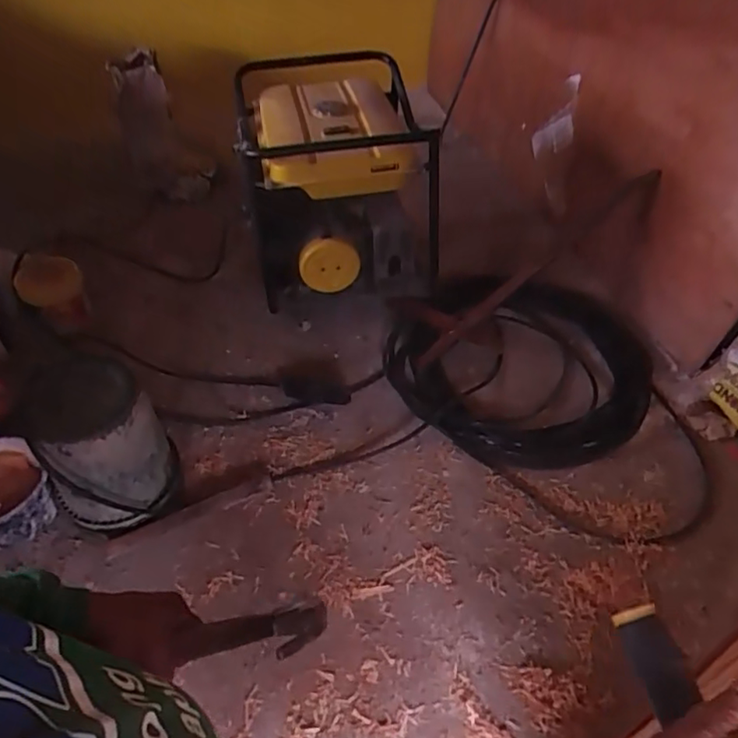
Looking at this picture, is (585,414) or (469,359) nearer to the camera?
(585,414)

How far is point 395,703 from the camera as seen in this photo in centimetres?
122.9

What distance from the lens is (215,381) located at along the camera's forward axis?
1848 millimetres

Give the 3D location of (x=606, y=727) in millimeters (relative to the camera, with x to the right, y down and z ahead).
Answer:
(473, 713, 1163)

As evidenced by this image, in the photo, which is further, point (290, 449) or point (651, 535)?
point (290, 449)

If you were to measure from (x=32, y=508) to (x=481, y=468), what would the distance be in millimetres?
1145

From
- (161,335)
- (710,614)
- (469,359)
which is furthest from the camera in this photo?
(161,335)

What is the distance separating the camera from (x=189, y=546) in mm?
1467

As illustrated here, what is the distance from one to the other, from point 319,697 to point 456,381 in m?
0.980

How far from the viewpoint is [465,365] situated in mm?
1856

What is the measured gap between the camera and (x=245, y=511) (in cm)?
153.2

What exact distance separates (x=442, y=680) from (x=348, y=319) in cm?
111.9

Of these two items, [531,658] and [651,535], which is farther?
[651,535]

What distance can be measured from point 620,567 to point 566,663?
0.264 m

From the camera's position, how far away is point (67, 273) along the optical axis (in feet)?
6.294

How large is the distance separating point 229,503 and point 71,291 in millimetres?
933

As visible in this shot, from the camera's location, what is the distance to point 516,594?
54.63 inches

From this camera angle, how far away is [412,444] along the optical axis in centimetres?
168.8

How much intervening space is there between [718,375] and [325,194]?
3.993ft

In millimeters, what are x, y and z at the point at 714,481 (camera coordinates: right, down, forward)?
(935, 305, 1583)

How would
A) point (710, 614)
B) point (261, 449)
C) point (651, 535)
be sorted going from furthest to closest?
point (261, 449)
point (651, 535)
point (710, 614)

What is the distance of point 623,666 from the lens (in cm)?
124.2

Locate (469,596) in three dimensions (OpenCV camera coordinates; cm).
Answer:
(23.8, 54.2, 139.1)
